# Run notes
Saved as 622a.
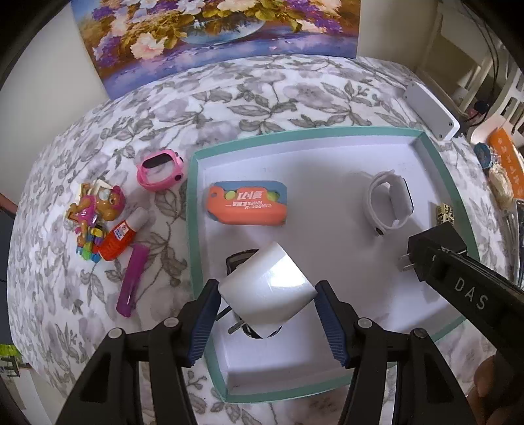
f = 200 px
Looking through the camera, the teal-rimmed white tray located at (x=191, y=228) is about 16 centimetres away.
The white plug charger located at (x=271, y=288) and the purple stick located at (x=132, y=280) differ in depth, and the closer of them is the white plug charger.
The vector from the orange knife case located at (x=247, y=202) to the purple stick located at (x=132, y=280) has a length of 14 centimetres.
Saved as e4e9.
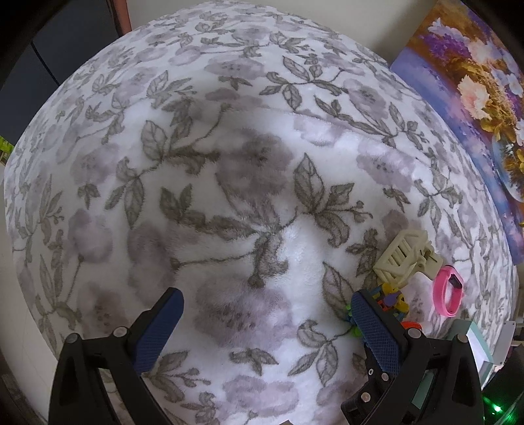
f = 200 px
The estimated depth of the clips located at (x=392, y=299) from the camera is 12 centimetres.
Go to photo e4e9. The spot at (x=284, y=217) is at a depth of 15 centimetres.
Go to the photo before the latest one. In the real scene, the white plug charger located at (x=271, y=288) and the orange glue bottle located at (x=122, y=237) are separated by 17 centimetres, point to point.
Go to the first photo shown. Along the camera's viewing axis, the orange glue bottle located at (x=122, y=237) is 18 centimetres out.
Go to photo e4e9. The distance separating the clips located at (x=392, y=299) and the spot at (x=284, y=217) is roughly 10 centimetres.
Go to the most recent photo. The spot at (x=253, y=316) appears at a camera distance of 13 centimetres.
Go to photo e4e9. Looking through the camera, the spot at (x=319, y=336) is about 14 centimetres away.
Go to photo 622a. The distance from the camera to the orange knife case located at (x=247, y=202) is 17 centimetres.
